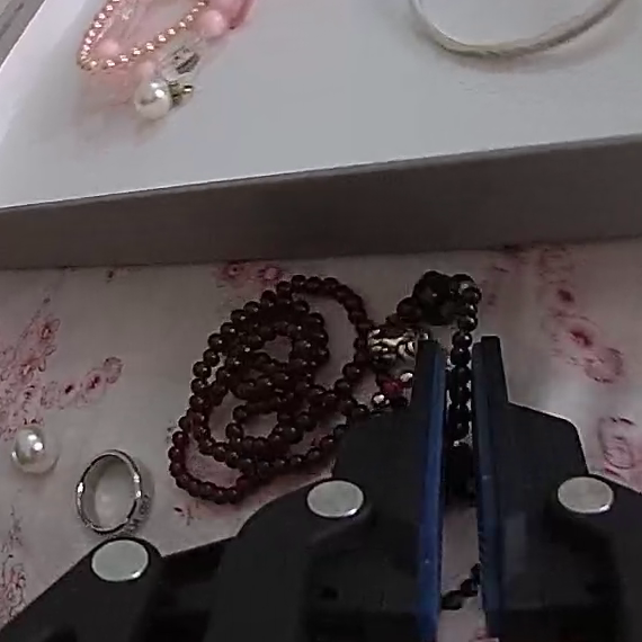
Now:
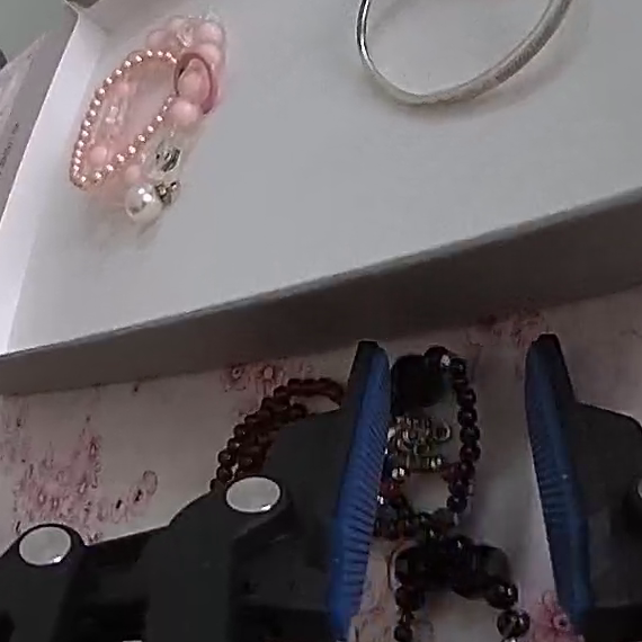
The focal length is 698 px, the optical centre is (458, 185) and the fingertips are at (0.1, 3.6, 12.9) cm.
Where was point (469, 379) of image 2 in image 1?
[483, 306]
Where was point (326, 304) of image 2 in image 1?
[351, 205]
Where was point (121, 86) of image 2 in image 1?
out of view
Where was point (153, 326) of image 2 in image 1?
[149, 195]
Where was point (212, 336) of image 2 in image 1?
[213, 228]
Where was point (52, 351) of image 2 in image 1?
[24, 214]
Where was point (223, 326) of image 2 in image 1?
[230, 215]
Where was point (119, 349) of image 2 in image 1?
[103, 219]
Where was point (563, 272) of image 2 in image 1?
[593, 210]
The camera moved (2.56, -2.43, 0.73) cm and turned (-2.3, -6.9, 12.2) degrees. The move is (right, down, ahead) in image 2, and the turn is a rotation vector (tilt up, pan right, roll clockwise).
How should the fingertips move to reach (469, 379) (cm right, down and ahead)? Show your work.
Match in image 1: (483, 306)
Lens distortion: small
With the camera's turn undone = (483, 306) rotated by (2.3, 6.9, -12.2) degrees = (589, 262)
Disparity in x = 589 − 469 = 120 px
Pixels from centre = 589 − 458 = 131 px
Depth = (focal length × move right − pixels from centre × move ahead) ÷ disparity = (698 × 2.56 − 131 × 0.73) ÷ 120 = (1786.88 − 95.63) ÷ 120 = 1691.25 ÷ 120 = 14.1 cm
Right of the camera = (x − centre x) × depth ÷ focal length = (469 − 458) × 14.1 ÷ 698 = 0.2 cm
Down from the camera = (y − centre y) × depth ÷ focal length = (379 − 185) × 14.1 ÷ 698 = 3.9 cm
Offset = (right, down, depth) − fingertips = (0.2, 3.9, 14.1) − (0.1, 3.6, 12.9) = (0.1, 0.3, 1.2) cm
Would the fingertips close on that exact spot? maybe
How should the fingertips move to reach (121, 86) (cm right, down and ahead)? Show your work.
Match in image 1: out of view, so can't triangulate
Depth ≈ 26.3 cm
Right of the camera ≈ -14.0 cm
Down from the camera ≈ -4.1 cm
Offset = (right, down, depth) − fingertips = (-14.0, -4.1, 26.3) − (0.1, 3.6, 12.9) = (-14.1, -7.7, 13.4) cm
Would the fingertips close on that exact spot? no
